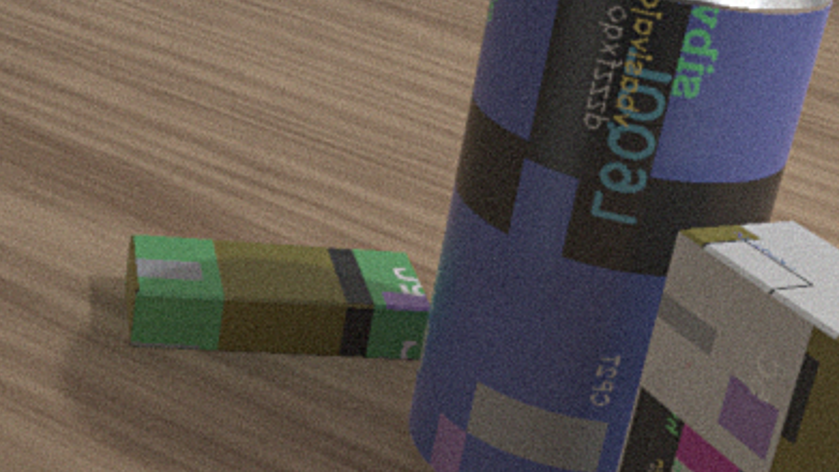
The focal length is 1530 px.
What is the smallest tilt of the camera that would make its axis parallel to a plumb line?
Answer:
about 67 deg
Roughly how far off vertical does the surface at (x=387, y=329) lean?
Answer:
about 0 deg
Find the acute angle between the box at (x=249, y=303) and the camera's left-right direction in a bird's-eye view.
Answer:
about 12 deg
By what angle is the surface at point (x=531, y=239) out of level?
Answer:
about 90 deg
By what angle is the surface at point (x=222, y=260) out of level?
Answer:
about 0 deg
